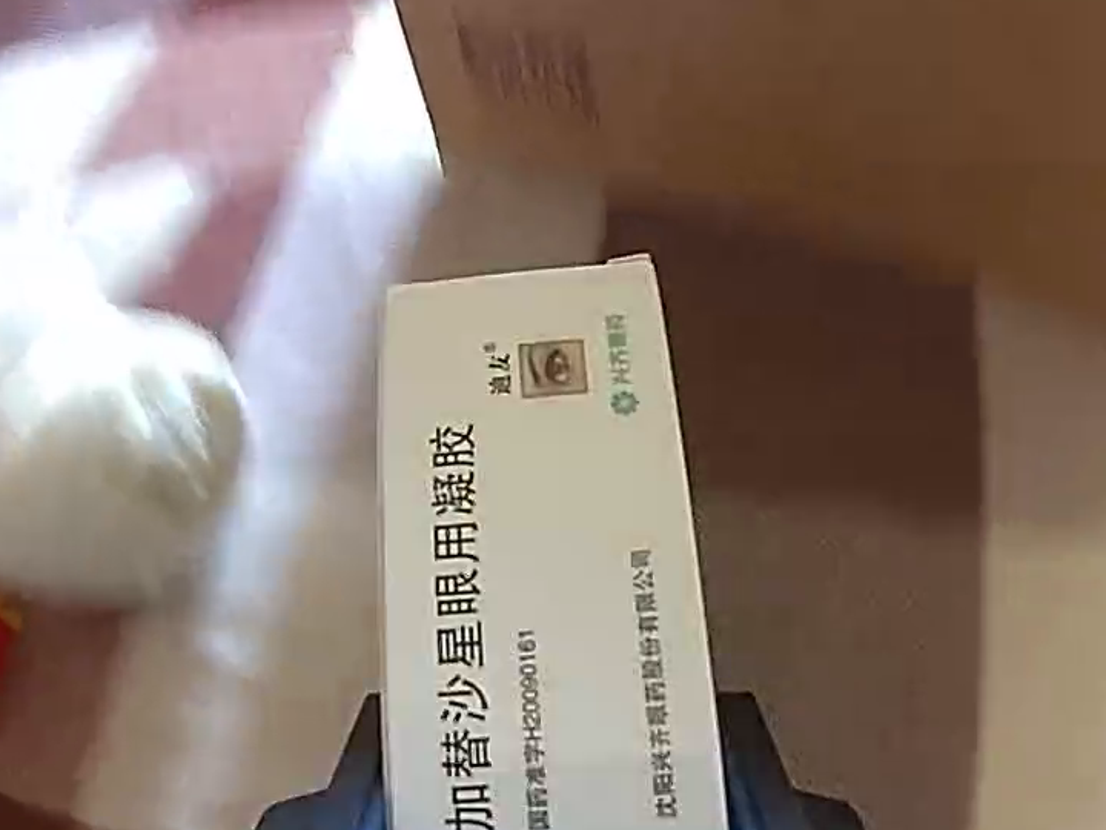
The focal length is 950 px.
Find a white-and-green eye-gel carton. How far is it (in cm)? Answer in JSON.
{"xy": [553, 735], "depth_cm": 9.7}
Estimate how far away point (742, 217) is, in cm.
25.9
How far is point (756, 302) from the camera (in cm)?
24.5
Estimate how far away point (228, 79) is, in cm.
32.9
